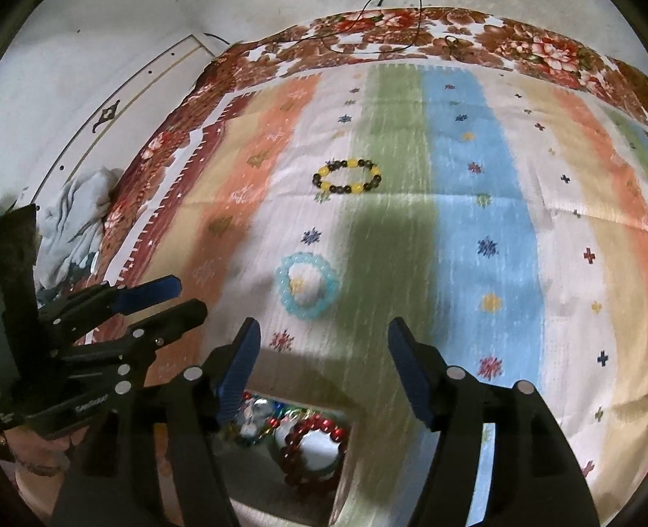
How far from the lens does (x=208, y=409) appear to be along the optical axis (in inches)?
2.55

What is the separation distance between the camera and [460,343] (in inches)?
7.42

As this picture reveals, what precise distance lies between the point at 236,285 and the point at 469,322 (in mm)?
244

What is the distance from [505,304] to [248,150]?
0.440 meters

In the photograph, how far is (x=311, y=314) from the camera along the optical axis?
0.798 ft

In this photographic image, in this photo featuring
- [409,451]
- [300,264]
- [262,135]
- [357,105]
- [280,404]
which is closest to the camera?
[409,451]

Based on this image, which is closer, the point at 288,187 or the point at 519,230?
the point at 519,230

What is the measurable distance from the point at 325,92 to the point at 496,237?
0.428 m

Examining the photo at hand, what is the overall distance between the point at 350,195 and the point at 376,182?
0.114 feet

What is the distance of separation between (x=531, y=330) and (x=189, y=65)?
129.5 centimetres

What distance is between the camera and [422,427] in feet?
0.542

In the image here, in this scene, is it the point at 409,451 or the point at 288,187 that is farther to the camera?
the point at 288,187

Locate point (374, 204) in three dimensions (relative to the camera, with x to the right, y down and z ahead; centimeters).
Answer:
(5.7, -6.7, 28.1)

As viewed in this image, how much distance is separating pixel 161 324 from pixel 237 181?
0.306 m

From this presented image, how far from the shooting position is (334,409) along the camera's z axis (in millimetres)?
196

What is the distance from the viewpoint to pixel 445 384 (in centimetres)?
7.1

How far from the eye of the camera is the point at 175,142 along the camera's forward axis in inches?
21.34

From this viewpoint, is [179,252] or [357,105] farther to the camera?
[357,105]

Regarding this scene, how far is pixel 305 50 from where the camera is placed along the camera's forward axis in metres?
0.581

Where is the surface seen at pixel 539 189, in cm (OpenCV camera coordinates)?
(26.5, -9.0, 22.1)

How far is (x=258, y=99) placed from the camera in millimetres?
519

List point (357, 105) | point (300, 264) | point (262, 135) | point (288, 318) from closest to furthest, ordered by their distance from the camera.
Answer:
point (288, 318) < point (300, 264) < point (357, 105) < point (262, 135)

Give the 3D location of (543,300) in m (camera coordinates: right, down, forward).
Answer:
(0.209, 0.036, 0.175)
